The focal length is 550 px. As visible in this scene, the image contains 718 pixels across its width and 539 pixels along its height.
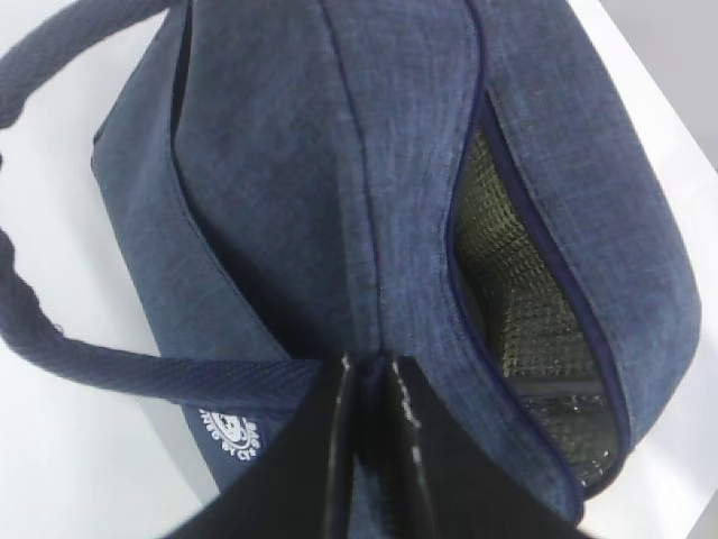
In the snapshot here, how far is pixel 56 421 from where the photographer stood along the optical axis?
21.9cm

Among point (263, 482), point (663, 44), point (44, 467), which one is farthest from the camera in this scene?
point (663, 44)

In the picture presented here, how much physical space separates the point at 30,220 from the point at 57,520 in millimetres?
119

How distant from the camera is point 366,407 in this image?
10.6 centimetres

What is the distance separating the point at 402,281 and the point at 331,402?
3.0 centimetres

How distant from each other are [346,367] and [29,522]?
171 millimetres

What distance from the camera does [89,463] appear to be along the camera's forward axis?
219mm

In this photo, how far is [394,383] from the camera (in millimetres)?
101

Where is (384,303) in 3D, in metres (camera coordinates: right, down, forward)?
(0.005, 0.010, 0.109)

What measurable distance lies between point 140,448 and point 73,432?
0.087 feet

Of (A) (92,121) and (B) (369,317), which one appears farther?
(A) (92,121)

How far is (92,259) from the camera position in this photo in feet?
0.788

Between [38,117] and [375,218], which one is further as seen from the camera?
[38,117]

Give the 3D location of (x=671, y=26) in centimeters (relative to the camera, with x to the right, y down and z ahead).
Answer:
(33.5, -24.1, 59.8)

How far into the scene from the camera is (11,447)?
0.208m

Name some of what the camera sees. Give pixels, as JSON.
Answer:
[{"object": "small white emblem", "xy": [231, 431]}]

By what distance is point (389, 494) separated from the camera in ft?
0.329

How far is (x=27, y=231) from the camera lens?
23.2 cm
